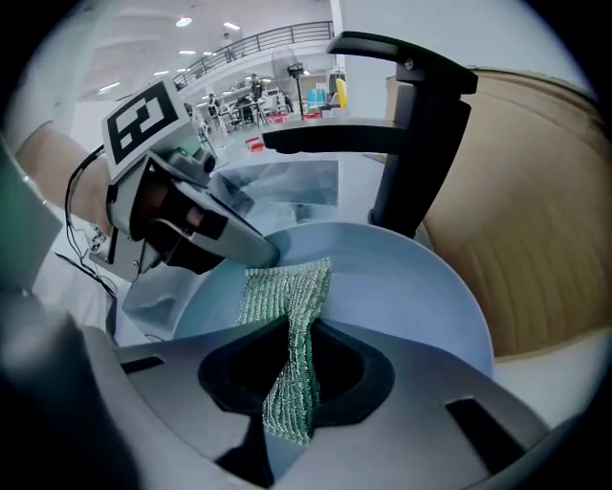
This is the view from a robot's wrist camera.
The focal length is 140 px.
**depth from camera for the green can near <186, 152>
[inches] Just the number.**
Can't see any green can

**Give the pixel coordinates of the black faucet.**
<414, 135>

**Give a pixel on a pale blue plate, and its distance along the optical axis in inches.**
<412, 288>, 4.3 in

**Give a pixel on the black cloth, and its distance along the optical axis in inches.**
No black cloth in view

